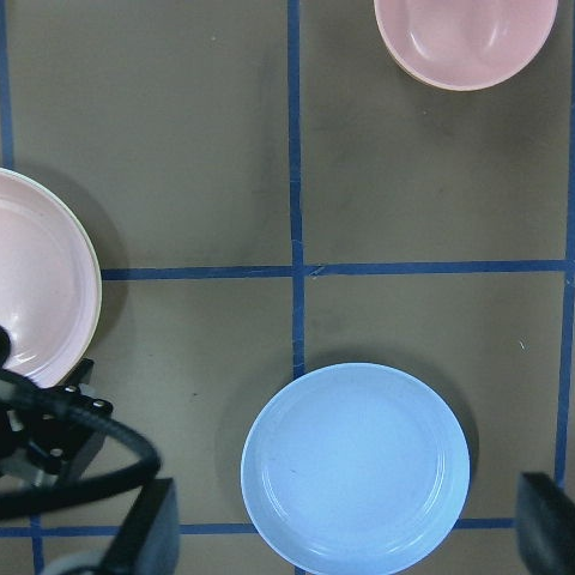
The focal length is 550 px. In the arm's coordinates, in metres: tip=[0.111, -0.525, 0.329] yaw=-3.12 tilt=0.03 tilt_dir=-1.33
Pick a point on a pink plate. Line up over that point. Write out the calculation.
Pink plate: at (458, 44)
Spot straight below the gripper: (319, 327)
Offset right in the picture ≈ 0.119 m
Offset up in the picture ≈ 0.237 m
Picture right, in the arm's axes = (cos(yaw), sin(yaw)) = (cos(-3.12), sin(-3.12)) = (-1.000, -0.022)
Picture up, in the arm's axes = (-sin(yaw), cos(yaw)) = (0.022, -1.000)
Move = offset right * picture right + offset up * picture up = 0.119 * (-1.000, -0.022) + 0.237 * (0.022, -1.000) = (-0.114, -0.240) m
New position = tip + move = (0.111, -0.525) + (-0.114, -0.240) = (-0.003, -0.765) m
Length of the move = sqrt((-0.114)^2 + (-0.240)^2) = 0.266 m
Lined up to begin with (within 0.02 m)? 0.266 >= 0.02, so no
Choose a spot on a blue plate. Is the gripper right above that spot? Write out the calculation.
Blue plate: at (356, 458)
Spot straight below the gripper: (319, 327)
Offset right in the picture ≈ 0.031 m
Offset up in the picture ≈ -0.123 m
Picture right, in the arm's axes = (cos(yaw), sin(yaw)) = (cos(-3.12), sin(-3.12)) = (-1.000, -0.022)
Picture up, in the arm's axes = (-sin(yaw), cos(yaw)) = (0.022, -1.000)
Move = offset right * picture right + offset up * picture up = 0.031 * (-1.000, -0.022) + (-0.123) * (0.022, -1.000) = (-0.034, 0.122) m
New position = tip + move = (0.111, -0.525) + (-0.034, 0.122) = (0.077, -0.403) m
Length of the move = sqrt((-0.034)^2 + 0.122^2) = 0.127 m
Lined up (within 0.02 m)? 0.127 >= 0.02, so no
